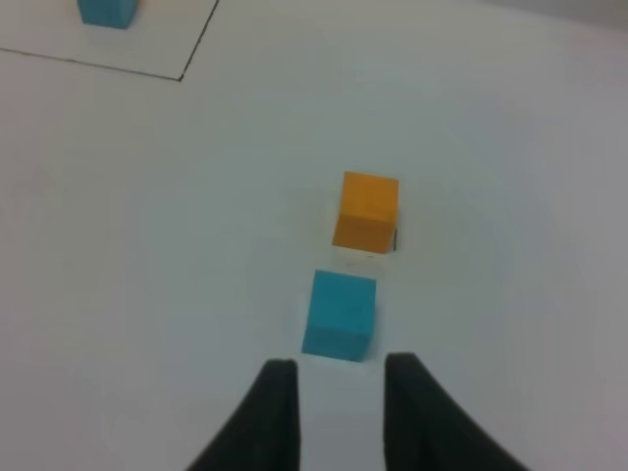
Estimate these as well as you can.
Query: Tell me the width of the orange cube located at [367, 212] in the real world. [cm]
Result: 4.1 cm
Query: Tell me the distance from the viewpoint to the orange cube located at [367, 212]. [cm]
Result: 40.9 cm
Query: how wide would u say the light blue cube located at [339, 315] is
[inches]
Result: 1.6 in
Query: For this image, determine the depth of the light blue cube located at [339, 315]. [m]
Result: 0.361 m
